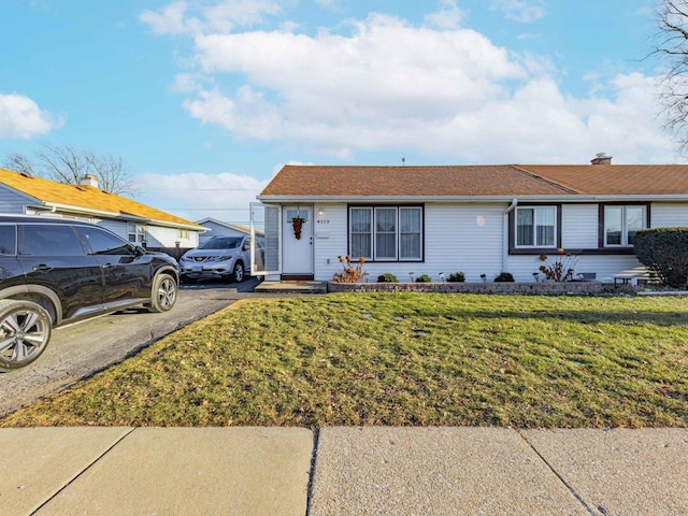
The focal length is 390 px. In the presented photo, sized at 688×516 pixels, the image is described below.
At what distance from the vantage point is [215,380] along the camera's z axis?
12.7 feet

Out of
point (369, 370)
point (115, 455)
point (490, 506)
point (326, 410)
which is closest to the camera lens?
point (490, 506)

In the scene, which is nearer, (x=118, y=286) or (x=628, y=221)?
(x=118, y=286)

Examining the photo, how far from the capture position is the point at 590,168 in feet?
46.9

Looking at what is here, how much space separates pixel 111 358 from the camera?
4.71 metres

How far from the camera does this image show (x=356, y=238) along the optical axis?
11.5m

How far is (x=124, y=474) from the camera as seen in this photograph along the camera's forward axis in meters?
2.44

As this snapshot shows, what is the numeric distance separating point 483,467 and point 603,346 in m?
3.38

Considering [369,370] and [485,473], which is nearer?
[485,473]

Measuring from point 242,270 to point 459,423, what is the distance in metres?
11.7

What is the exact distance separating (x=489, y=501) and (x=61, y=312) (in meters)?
5.41

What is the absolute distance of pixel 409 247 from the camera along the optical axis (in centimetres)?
1147

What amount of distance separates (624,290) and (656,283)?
1734 mm

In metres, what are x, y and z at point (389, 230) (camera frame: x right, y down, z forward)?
(1.36, -0.81, 11.46)

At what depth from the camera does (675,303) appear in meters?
8.06

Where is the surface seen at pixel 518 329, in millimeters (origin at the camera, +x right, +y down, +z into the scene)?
(2599, 1063, 5746)

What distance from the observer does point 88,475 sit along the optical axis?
2436 millimetres

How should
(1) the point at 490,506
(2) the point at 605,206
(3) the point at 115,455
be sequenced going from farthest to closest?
(2) the point at 605,206, (3) the point at 115,455, (1) the point at 490,506

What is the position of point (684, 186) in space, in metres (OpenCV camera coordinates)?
(10.35, -2.17, 11.75)

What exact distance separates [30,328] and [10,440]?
207 centimetres

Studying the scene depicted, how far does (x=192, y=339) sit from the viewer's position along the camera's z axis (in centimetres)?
530

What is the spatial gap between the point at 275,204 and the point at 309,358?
25.3 ft

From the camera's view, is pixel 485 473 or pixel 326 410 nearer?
pixel 485 473
